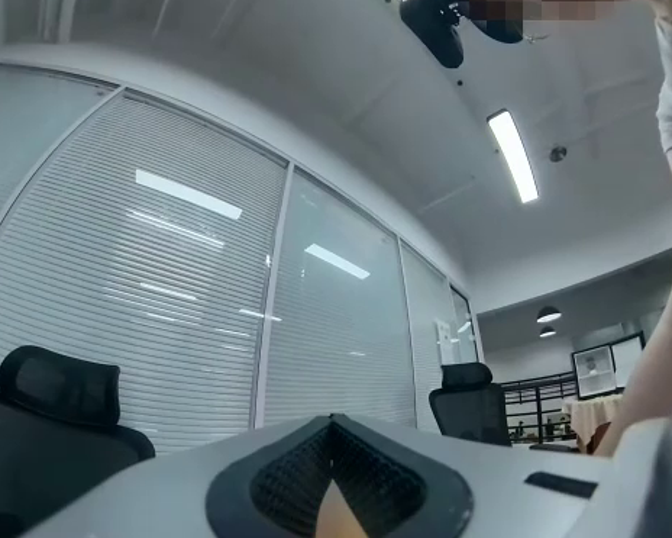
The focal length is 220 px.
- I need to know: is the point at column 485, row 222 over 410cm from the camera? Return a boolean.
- False
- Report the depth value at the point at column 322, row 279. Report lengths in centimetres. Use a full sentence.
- The point at column 322, row 279 is at a depth of 108.8cm.
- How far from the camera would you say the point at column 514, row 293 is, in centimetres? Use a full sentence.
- The point at column 514, row 293 has a depth from the camera of 262.3cm.
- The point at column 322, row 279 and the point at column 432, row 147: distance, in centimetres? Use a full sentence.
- Measured in 3D, the distance from the point at column 322, row 279 to the point at column 432, row 147 is 220.3cm.
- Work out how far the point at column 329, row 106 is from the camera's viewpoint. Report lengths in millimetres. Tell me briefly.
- The point at column 329, row 106 sits 1969mm from the camera.
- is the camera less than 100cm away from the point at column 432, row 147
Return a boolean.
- False
